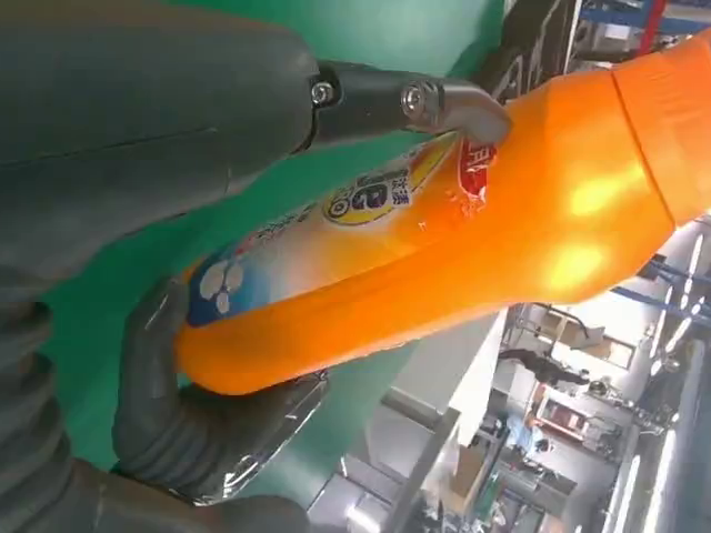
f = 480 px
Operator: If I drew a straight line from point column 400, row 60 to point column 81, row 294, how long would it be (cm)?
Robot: Close to 39.5cm.
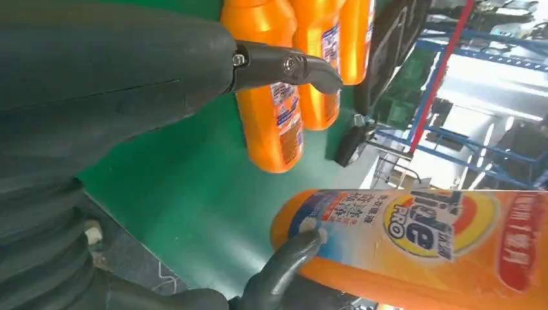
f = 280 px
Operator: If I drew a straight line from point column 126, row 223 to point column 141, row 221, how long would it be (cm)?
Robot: Close to 1.8cm.
